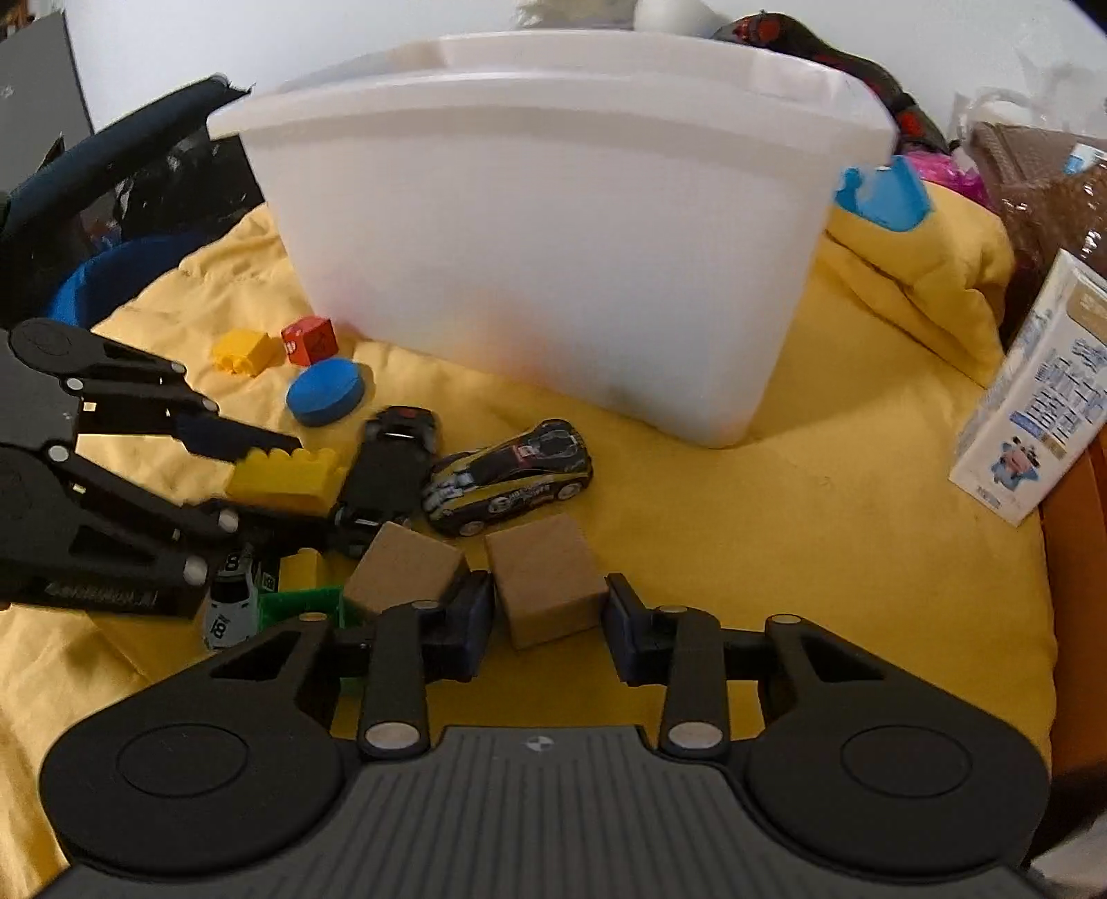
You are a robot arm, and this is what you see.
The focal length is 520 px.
### What depth would a depth sensor at the camera report for the tan wooden cube located at (547, 578)? No need to be exact.
13 cm from the camera.

